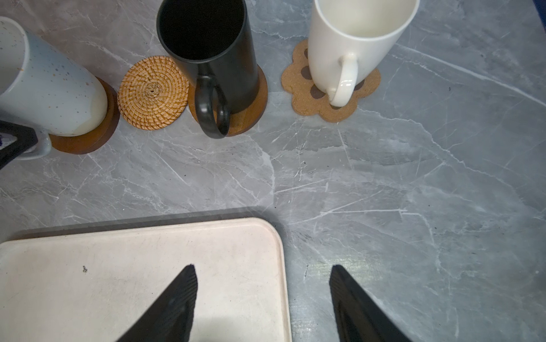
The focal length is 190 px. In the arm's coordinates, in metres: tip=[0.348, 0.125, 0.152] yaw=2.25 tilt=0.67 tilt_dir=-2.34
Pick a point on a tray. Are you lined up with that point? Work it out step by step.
Tray: pixel (274, 236)
Going straight down, the gripper lands at: (278, 238)
Gap right in the picture: about -0.006 m
Gap up in the picture: about 0.001 m
Picture right, in the arm's axes = (cos(yaw), sin(yaw)) = (cos(2.25), sin(2.25)) = (-0.628, 0.778)
Picture up, in the arm's axes = (-sin(yaw), cos(yaw)) = (-0.778, -0.628)
Move = gap right * picture right + gap up * picture up = -0.006 * (-0.628, 0.778) + 0.001 * (-0.778, -0.628) = (0.003, -0.005) m
Target = tip + move = (0.348, 0.125) + (0.003, -0.005) = (0.351, 0.120) m
Length of the move = sqrt(0.003^2 + (-0.005)^2) = 0.006 m
Lined up (within 0.02 m)? 0.006 < 0.02, so yes
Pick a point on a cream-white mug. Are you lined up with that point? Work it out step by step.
Cream-white mug: pixel (354, 44)
Going straight down, the gripper lands at: (278, 238)
Gap right in the picture: about 0.065 m
Gap up in the picture: about 0.152 m
Picture right, in the arm's axes = (cos(yaw), sin(yaw)) = (cos(2.25), sin(2.25)) = (-0.628, 0.778)
Picture up, in the arm's axes = (-sin(yaw), cos(yaw)) = (-0.778, -0.628)
Move = gap right * picture right + gap up * picture up = 0.065 * (-0.628, 0.778) + 0.152 * (-0.778, -0.628) = (-0.159, -0.045) m
Target = tip + move = (0.348, 0.125) + (-0.159, -0.045) = (0.189, 0.080) m
Length of the move = sqrt((-0.159)^2 + (-0.045)^2) = 0.165 m
Lined up (within 0.02 m)? 0.165 >= 0.02, so no
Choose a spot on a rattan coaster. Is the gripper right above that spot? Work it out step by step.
Rattan coaster: pixel (153, 93)
Going straight down, the gripper lands at: (278, 238)
Gap right in the picture: about -0.178 m
Gap up in the picture: about 0.181 m
Picture right, in the arm's axes = (cos(yaw), sin(yaw)) = (cos(2.25), sin(2.25)) = (-0.628, 0.778)
Picture up, in the arm's axes = (-sin(yaw), cos(yaw)) = (-0.778, -0.628)
Move = gap right * picture right + gap up * picture up = -0.178 * (-0.628, 0.778) + 0.181 * (-0.778, -0.628) = (-0.029, -0.252) m
Target = tip + move = (0.348, 0.125) + (-0.029, -0.252) = (0.319, -0.127) m
Length of the move = sqrt((-0.029)^2 + (-0.252)^2) = 0.254 m
Lined up (within 0.02 m)? 0.254 >= 0.02, so no
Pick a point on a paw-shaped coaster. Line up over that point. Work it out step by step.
Paw-shaped coaster: pixel (301, 86)
Going straight down, the gripper lands at: (278, 238)
Gap right in the picture: about 0.030 m
Gap up in the picture: about 0.181 m
Picture right, in the arm's axes = (cos(yaw), sin(yaw)) = (cos(2.25), sin(2.25)) = (-0.628, 0.778)
Picture up, in the arm's axes = (-sin(yaw), cos(yaw)) = (-0.778, -0.628)
Move = gap right * picture right + gap up * picture up = 0.030 * (-0.628, 0.778) + 0.181 * (-0.778, -0.628) = (-0.160, -0.090) m
Target = tip + move = (0.348, 0.125) + (-0.160, -0.090) = (0.188, 0.035) m
Length of the move = sqrt((-0.160)^2 + (-0.090)^2) = 0.184 m
Lined up before the move (within 0.02 m)? 0.184 >= 0.02, so no
